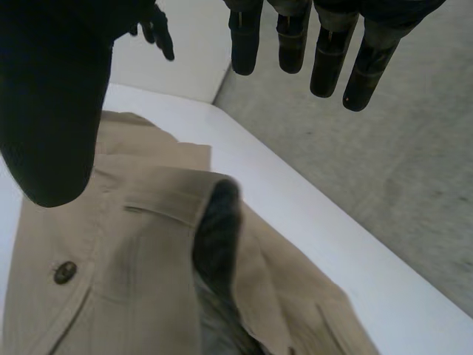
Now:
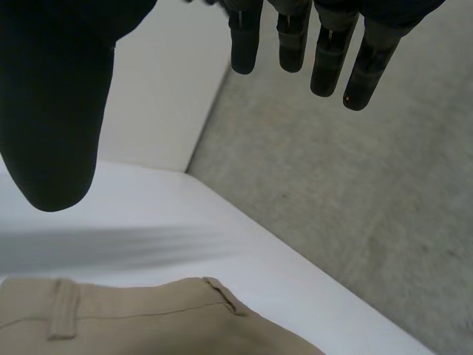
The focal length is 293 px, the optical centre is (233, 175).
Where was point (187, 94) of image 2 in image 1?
[218, 21]
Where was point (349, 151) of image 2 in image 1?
[381, 93]
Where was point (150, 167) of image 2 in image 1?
[179, 97]
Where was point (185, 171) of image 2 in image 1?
[212, 103]
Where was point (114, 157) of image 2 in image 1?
[146, 85]
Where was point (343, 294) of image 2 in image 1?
[353, 227]
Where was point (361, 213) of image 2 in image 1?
[382, 155]
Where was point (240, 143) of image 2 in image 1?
[269, 77]
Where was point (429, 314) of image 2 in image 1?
[429, 250]
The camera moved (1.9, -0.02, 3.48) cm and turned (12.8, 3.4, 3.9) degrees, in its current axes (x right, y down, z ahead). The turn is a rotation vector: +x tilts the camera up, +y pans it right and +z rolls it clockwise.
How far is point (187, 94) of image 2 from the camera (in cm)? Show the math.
Same point in image 1: (218, 21)
Lens distortion: small
Corrected for the turn = (218, 21) rotated by (-12.8, -3.4, -3.9) degrees = (195, 98)
Parallax in x = 195 - 187 = 8 px, too small to triangulate
Depth by eye ≈ 83.5 cm
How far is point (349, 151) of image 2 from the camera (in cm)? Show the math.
Same point in image 1: (381, 93)
Lens distortion: small
Corrected for the turn = (381, 93) rotated by (-12.8, -3.4, -3.9) degrees = (351, 153)
Parallax in x = 351 - 349 = 2 px, too small to triangulate
Depth by eye ≈ 64.2 cm
